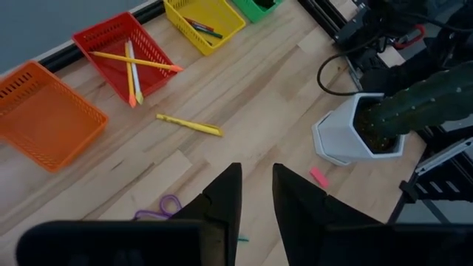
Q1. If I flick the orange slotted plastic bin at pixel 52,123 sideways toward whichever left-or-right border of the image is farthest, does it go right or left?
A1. right

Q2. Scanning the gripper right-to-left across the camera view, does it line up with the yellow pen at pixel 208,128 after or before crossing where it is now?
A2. after

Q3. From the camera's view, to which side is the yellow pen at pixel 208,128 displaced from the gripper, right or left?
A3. left

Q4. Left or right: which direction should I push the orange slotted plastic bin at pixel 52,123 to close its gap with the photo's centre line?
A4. right

